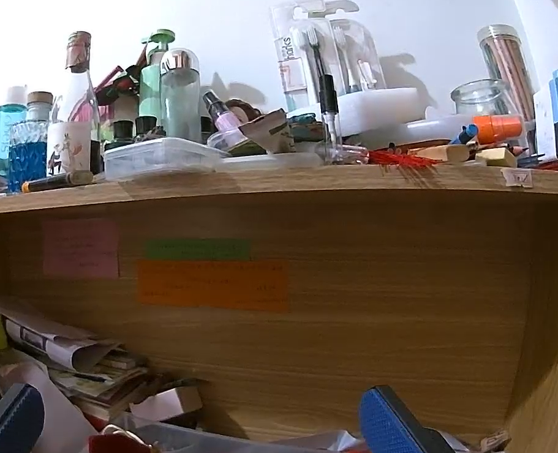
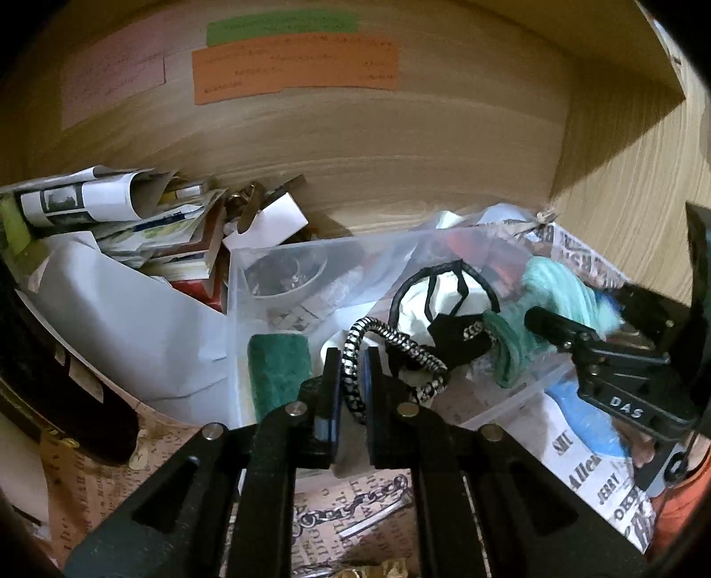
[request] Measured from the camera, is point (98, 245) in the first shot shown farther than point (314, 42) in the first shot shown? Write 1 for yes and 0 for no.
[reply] 1
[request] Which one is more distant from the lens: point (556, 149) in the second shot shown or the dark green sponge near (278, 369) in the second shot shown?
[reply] point (556, 149) in the second shot shown
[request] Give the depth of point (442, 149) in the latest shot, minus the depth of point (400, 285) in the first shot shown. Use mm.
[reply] -139
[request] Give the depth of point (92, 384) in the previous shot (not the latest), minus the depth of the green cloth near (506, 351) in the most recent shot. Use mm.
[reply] 226
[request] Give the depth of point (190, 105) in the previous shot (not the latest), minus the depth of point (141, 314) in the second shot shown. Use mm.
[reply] 217
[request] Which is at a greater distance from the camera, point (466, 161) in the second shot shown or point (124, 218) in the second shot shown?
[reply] point (466, 161) in the second shot shown
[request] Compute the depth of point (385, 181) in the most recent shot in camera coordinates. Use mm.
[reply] 305
